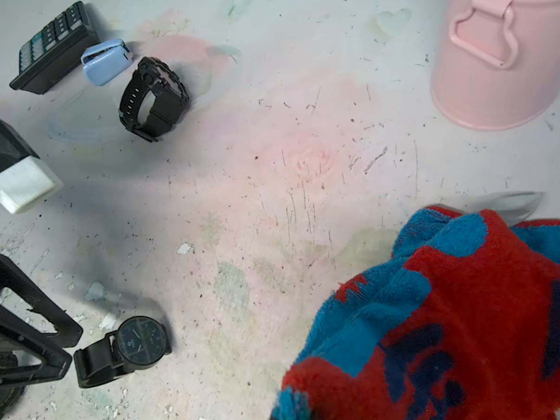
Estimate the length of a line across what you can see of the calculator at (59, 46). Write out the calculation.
Physical span: about 12.9 cm
Edges: (11, 87), (90, 21)
Apparent span = sqrt((90 - 11)^2 + (87 - 21)^2) = 103 px
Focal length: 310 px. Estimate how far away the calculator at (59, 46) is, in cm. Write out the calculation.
Distance from the camera = focal length * physical span / apparent span = 310 * 12.9 / 103 = 38.8 cm
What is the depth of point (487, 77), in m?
0.214
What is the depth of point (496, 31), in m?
0.186
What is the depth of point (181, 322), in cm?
27.4
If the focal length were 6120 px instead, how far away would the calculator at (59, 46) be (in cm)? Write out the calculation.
Distance from the camera = focal length * physical span / apparent span = 6120 * 12.9 / 103 = 766.5 cm
